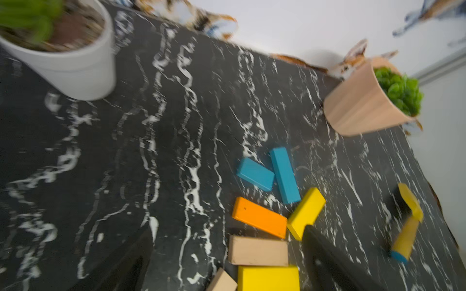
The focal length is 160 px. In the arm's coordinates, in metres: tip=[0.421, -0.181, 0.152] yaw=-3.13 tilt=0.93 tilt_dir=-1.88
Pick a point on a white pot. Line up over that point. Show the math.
White pot: pixel (68, 68)
Where the gripper would land: (185, 222)
Gap right in the picture ~ -0.138 m
Gap up in the picture ~ 0.133 m
Picture right, in the arm's axes = (cos(yaw), sin(yaw)) = (cos(-3.13), sin(-3.13)) = (-1.000, -0.012)
Picture up, in the arm's axes = (-sin(yaw), cos(yaw)) = (0.012, -1.000)
Move = gap right * picture right + gap up * picture up = -0.138 * (-1.000, -0.012) + 0.133 * (0.012, -1.000) = (0.140, -0.131) m
Target = tip + move = (0.421, -0.181) + (0.140, -0.131) = (0.561, -0.312) m
Length of the move = sqrt(0.140**2 + (-0.131)**2) = 0.192 m
Already lined up (within 0.02 m)? 0.192 >= 0.02, so no
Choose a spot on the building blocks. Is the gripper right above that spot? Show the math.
Building blocks: pixel (259, 218)
Where the gripper would land: (185, 222)
Gap right in the picture ~ 0.104 m
Gap up in the picture ~ 0.005 m
Picture right, in the arm's axes = (cos(yaw), sin(yaw)) = (cos(-3.13), sin(-3.13)) = (-1.000, -0.012)
Picture up, in the arm's axes = (-sin(yaw), cos(yaw)) = (0.012, -1.000)
Move = gap right * picture right + gap up * picture up = 0.104 * (-1.000, -0.012) + 0.005 * (0.012, -1.000) = (-0.104, -0.006) m
Target = tip + move = (0.421, -0.181) + (-0.104, -0.006) = (0.317, -0.187) m
Length of the move = sqrt((-0.104)**2 + (-0.006)**2) = 0.104 m
Lined up (within 0.02 m)? 0.104 >= 0.02, so no
